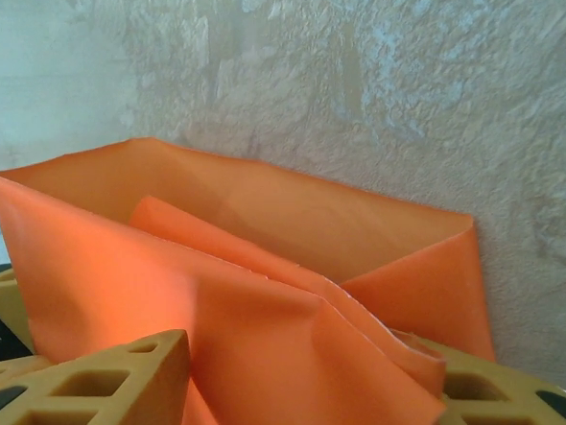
<question>Does the point at (x=124, y=379) or the point at (x=215, y=218) sit farther from the camera?
A. the point at (x=124, y=379)
B. the point at (x=215, y=218)</question>
<answer>B.</answer>
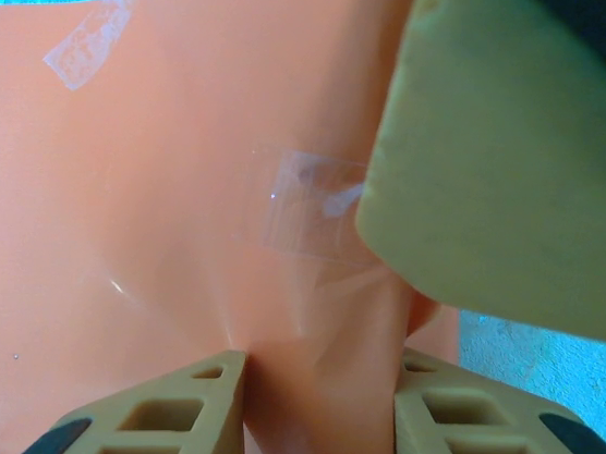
<question>Does the point at (x=268, y=359) or the point at (x=122, y=200) sit farther from the camera?
A. the point at (x=268, y=359)
B. the point at (x=122, y=200)</question>
<answer>B.</answer>
